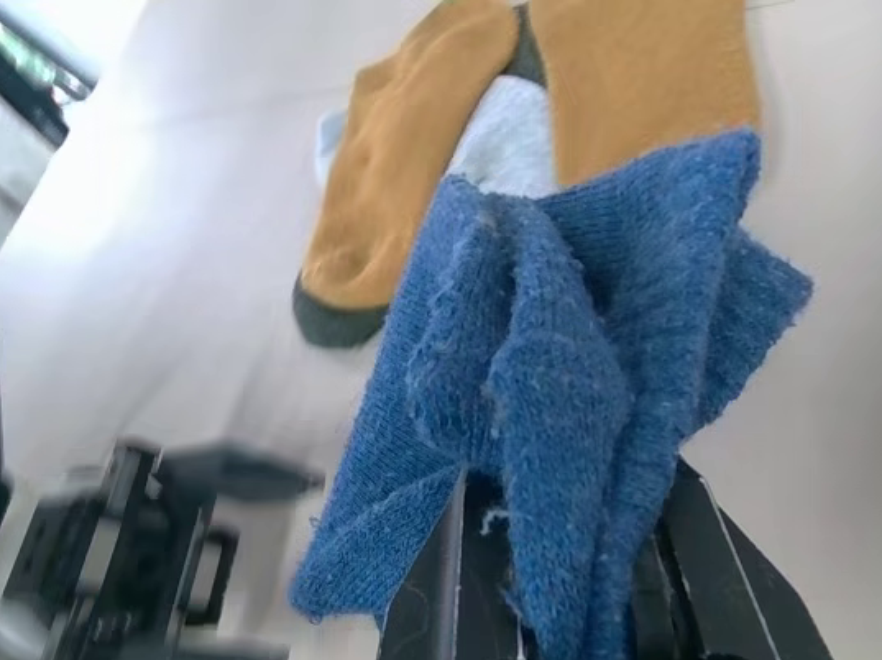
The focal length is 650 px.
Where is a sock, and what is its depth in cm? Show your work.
Position in the image: (649, 74)
Endpoints: (551, 92), (747, 59)
Size in the image = √((747 - 551)² + (92 - 59)²) = 199 px
Real size ≈ 7.3 cm
Depth = focal length · real size / size in the image = 650 · 7.3 / 199 = 23.8 cm
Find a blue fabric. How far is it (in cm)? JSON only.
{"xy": [574, 329], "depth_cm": 6.8}
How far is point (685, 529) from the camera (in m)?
0.07
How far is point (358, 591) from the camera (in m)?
0.10
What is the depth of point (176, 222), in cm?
43.4
